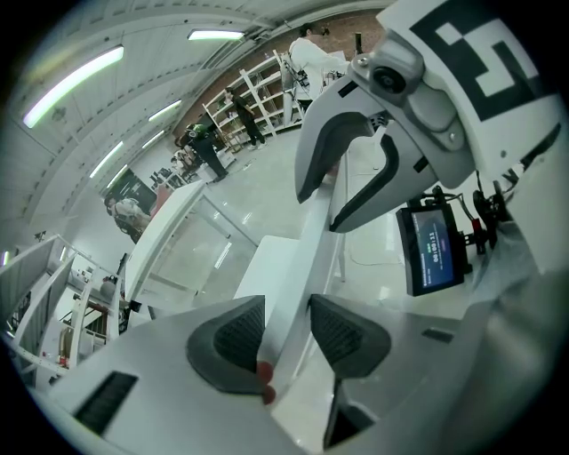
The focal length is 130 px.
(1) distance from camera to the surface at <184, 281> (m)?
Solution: 1.45 m
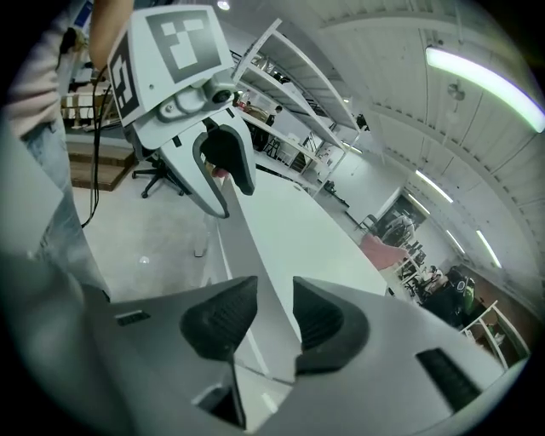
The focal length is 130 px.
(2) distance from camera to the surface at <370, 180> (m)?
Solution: 4.60 m
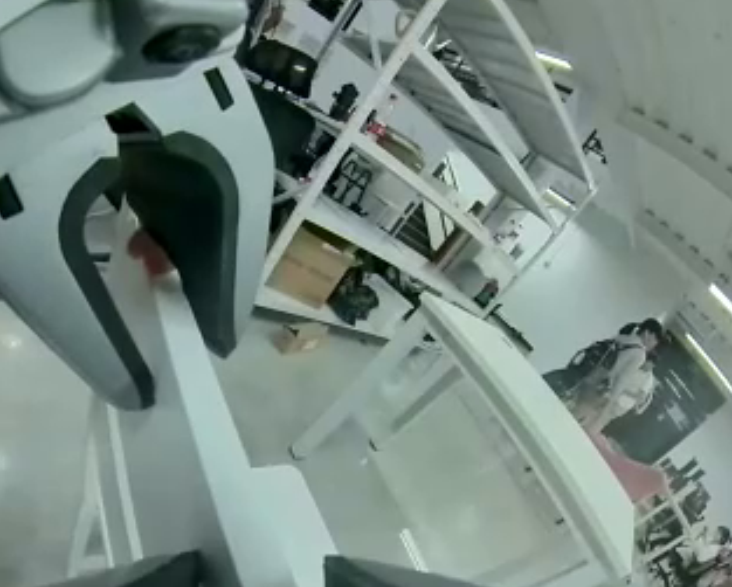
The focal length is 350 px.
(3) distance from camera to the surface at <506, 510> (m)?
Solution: 2.05 m
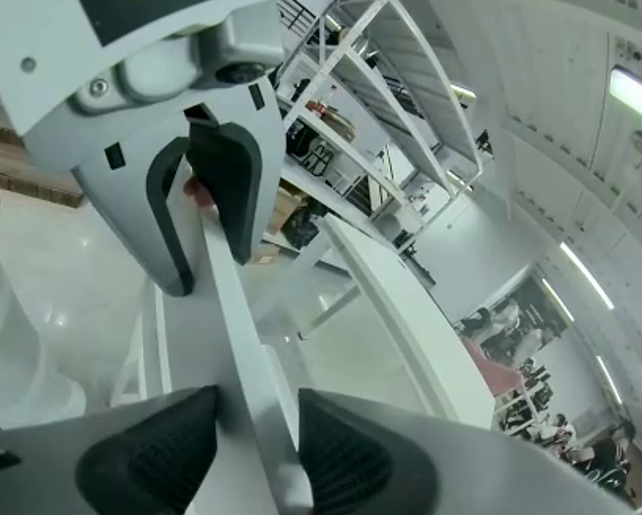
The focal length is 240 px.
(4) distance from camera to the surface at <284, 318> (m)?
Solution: 1.53 m
